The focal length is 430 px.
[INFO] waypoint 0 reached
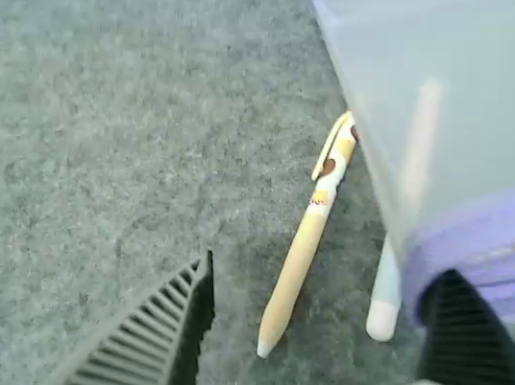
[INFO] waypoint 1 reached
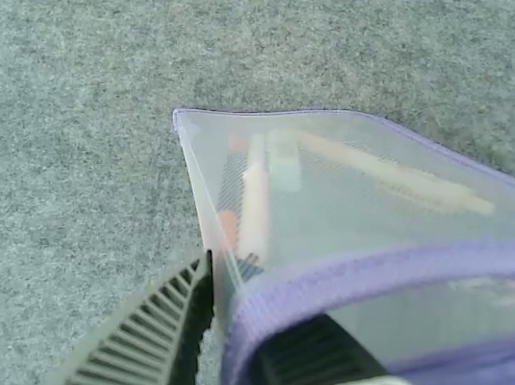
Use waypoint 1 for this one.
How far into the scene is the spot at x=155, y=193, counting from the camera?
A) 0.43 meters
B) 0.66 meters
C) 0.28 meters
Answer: C
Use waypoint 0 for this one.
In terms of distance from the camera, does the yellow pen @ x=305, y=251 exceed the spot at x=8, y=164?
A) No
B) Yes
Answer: A
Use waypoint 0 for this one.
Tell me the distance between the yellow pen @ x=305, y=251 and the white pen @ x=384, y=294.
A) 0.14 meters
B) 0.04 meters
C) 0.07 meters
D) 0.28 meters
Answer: B
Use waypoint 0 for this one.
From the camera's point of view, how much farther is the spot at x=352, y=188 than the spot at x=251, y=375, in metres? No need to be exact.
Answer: 0.04 meters
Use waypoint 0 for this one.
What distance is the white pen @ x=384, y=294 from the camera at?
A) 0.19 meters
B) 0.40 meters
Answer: A
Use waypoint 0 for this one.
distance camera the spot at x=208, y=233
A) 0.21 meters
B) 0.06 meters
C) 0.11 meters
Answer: A
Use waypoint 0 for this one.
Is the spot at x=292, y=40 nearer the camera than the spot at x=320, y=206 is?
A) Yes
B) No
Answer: B
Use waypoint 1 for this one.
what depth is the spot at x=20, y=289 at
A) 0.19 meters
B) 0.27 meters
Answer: B
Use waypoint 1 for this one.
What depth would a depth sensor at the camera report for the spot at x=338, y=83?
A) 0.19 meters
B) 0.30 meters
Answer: B
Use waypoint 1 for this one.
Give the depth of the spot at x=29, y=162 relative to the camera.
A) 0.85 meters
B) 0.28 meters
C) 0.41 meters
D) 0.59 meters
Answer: B
